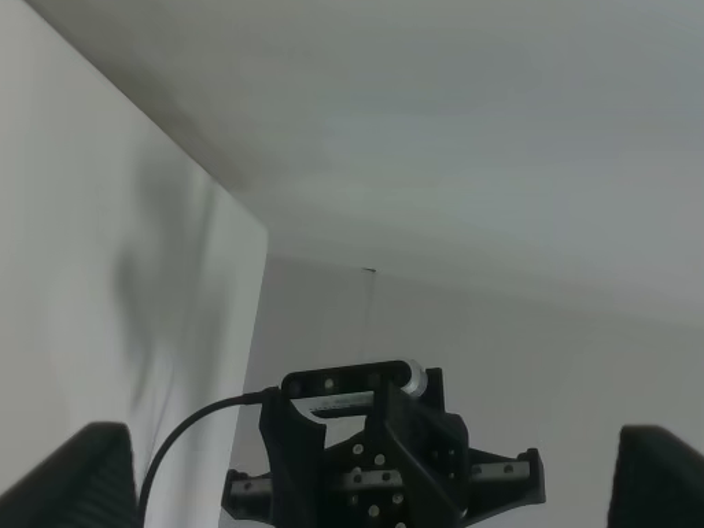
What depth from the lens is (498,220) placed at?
2.147 feet

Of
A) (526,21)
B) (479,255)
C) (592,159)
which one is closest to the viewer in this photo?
(526,21)

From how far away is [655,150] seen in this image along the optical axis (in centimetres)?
48.8

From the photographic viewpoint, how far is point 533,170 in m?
0.545

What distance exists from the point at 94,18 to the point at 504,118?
0.737ft

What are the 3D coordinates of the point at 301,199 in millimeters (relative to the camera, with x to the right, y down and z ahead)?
(-41, -53, 676)

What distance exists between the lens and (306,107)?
1.611ft

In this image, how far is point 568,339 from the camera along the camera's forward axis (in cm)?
93.8

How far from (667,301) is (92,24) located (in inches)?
24.25

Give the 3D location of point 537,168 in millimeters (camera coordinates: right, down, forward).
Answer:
(120, -62, 539)

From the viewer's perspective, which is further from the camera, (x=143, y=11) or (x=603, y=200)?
(x=603, y=200)

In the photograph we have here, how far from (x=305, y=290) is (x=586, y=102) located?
593 mm

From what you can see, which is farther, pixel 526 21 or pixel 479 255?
pixel 479 255

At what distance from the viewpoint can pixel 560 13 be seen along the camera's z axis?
35.4 centimetres

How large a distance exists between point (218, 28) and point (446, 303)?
0.612 m

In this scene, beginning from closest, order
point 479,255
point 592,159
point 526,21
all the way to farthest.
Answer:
point 526,21
point 592,159
point 479,255

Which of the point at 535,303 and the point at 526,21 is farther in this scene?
the point at 535,303

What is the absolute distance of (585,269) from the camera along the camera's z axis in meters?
0.756

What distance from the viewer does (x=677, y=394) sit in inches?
35.69

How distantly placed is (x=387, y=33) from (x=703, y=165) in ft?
0.741

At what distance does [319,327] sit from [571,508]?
1.100 feet

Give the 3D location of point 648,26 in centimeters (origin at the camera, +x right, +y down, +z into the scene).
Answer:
(12.7, -10.2, 35.7)

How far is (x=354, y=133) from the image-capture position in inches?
20.58
